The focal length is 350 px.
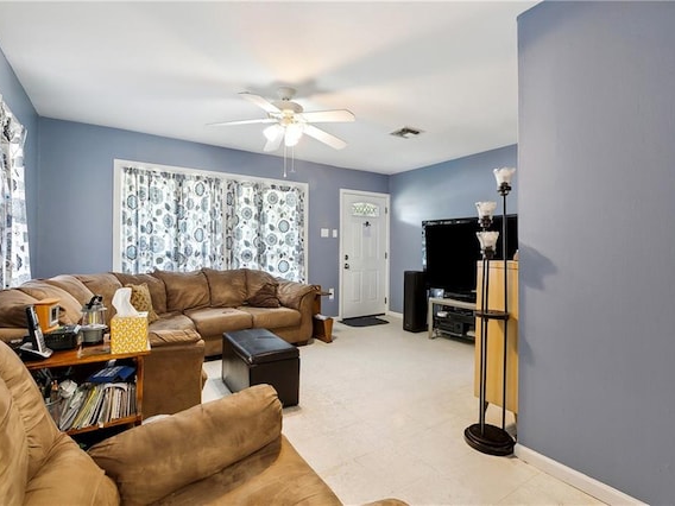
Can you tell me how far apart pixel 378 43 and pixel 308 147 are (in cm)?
248

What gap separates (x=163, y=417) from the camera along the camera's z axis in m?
1.27

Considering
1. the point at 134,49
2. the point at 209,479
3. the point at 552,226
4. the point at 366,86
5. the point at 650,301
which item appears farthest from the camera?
the point at 366,86

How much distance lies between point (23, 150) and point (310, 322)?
3223 millimetres

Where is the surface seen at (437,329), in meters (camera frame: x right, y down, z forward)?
(1.37, 1.04, 4.74)

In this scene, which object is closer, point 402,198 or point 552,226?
point 552,226

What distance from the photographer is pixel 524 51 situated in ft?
6.69

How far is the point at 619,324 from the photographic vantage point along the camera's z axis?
65.5 inches

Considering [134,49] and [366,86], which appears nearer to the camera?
[134,49]

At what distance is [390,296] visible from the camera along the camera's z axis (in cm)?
628

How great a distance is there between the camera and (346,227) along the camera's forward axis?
589 cm

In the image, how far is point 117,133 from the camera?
4030 mm

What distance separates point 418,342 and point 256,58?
3.65 meters

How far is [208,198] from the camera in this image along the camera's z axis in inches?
179

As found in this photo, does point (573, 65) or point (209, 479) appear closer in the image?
point (209, 479)

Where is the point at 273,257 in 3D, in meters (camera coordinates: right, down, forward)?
(-0.94, 0.06, 5.12)

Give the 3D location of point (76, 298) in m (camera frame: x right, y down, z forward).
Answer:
(-2.07, 0.36, 2.76)

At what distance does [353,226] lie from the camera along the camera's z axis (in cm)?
597

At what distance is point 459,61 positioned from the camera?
2476 mm

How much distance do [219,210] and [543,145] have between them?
3.83m

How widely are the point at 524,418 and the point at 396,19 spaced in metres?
2.45

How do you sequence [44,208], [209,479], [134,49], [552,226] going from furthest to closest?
[44,208]
[134,49]
[552,226]
[209,479]

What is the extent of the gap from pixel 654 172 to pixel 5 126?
3.77 m
